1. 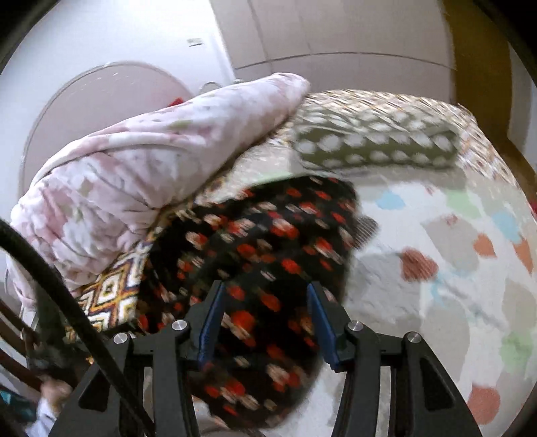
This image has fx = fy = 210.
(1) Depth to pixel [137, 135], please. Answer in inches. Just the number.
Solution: 12.6
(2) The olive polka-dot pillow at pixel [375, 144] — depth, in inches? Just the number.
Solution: 13.6
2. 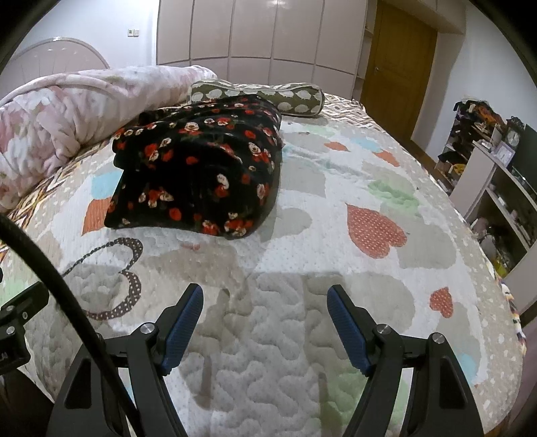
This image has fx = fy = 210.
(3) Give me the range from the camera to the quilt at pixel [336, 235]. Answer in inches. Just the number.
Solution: 8.6
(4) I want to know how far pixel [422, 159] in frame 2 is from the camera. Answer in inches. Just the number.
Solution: 78.7
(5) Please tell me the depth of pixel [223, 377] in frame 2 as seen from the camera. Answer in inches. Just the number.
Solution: 4.5
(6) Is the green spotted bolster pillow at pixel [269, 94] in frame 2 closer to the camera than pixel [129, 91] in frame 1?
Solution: yep
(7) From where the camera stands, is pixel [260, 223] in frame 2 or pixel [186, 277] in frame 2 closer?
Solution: pixel [186, 277] in frame 2
